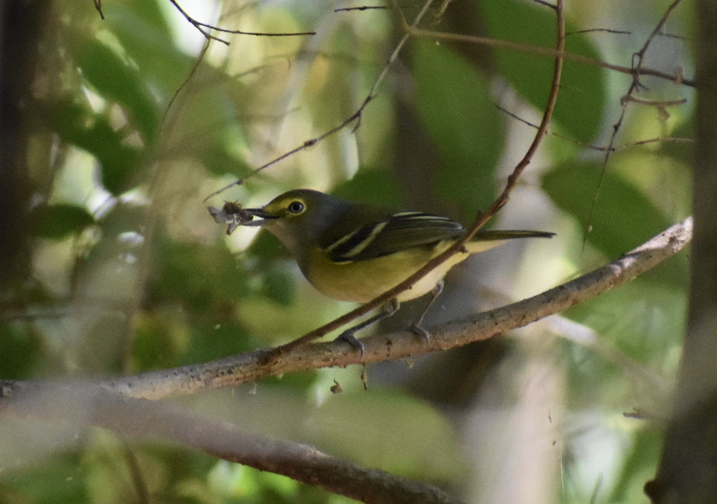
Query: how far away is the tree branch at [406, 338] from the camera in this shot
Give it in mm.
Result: Its depth is about 334 mm.
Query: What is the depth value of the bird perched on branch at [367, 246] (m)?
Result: I'd say 0.375 m.
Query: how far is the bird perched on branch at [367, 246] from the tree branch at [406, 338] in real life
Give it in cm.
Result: Around 5.3 cm, point to point.
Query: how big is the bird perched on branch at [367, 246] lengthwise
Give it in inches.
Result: It measures roughly 5.1 in.
